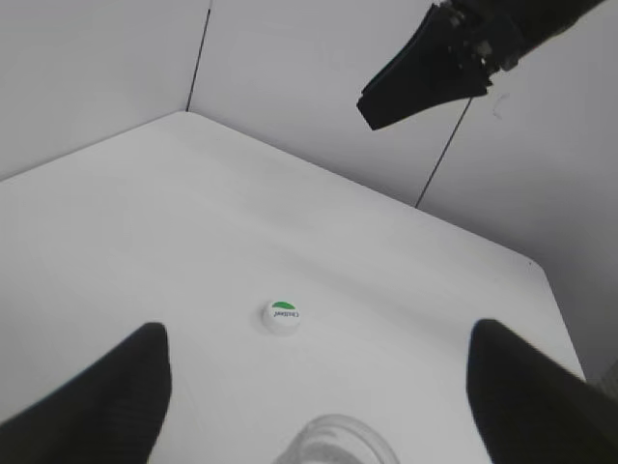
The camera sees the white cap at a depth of 16 inches.
